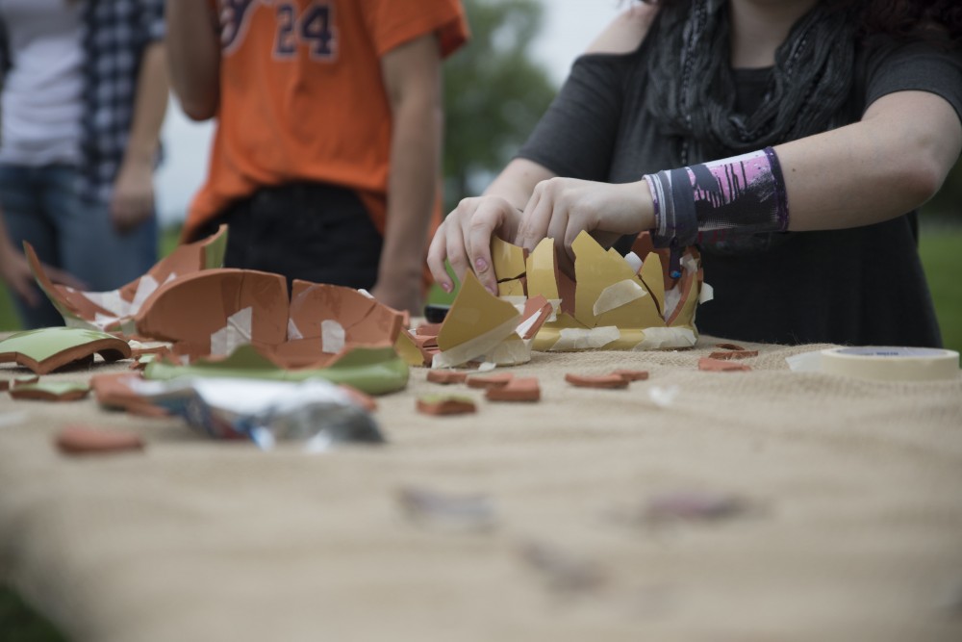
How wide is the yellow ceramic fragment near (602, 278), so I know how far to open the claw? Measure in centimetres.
5.4 centimetres
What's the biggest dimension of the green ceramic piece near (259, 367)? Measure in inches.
6.5 inches
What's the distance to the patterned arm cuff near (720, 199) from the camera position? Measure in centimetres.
105.8 centimetres
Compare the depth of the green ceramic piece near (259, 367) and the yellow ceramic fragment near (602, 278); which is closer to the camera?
The green ceramic piece
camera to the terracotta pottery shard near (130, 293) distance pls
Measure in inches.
46.4 inches
